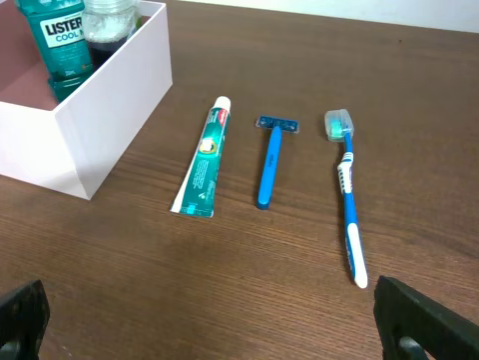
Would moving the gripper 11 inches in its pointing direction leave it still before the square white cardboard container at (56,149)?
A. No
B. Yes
A.
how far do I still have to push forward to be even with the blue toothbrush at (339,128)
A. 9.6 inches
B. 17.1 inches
A.
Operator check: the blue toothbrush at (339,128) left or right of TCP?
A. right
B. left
A.
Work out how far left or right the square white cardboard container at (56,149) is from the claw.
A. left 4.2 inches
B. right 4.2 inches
A.
